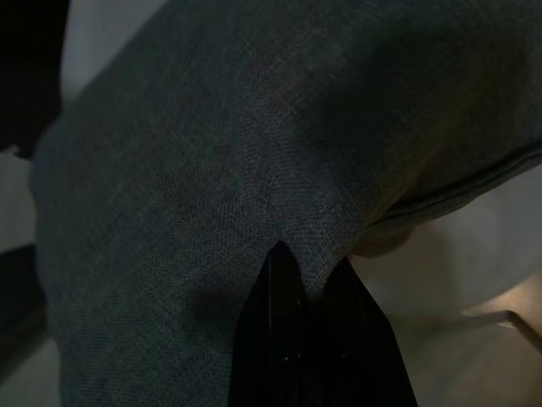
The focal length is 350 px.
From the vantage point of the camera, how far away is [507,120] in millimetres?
105

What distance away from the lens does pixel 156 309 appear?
0.115 meters

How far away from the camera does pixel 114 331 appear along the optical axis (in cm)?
12.1

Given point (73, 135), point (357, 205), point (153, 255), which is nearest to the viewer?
point (357, 205)

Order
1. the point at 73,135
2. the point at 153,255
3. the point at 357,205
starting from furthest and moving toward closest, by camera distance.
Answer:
the point at 73,135, the point at 153,255, the point at 357,205

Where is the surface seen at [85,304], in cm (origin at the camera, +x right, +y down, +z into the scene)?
(-6.9, 3.7, 13.1)

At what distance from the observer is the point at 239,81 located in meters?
0.115

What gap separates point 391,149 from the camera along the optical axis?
0.285 feet

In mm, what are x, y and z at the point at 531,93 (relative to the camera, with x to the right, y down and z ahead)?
(78, -33, 105)

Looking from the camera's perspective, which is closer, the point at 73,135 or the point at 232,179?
the point at 232,179

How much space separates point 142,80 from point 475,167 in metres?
0.132

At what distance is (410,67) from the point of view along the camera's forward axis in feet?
0.300

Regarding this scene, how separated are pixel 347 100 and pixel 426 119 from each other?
0.069ft

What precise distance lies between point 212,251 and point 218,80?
5.9cm

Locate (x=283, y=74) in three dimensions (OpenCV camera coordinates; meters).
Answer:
(0.004, -0.039, 0.106)

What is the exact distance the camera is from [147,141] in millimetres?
135

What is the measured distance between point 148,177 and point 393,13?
0.313 feet

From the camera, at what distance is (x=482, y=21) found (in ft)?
0.296

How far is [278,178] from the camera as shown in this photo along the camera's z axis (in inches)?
3.97

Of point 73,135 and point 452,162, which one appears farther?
point 73,135

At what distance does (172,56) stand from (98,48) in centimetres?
14.6
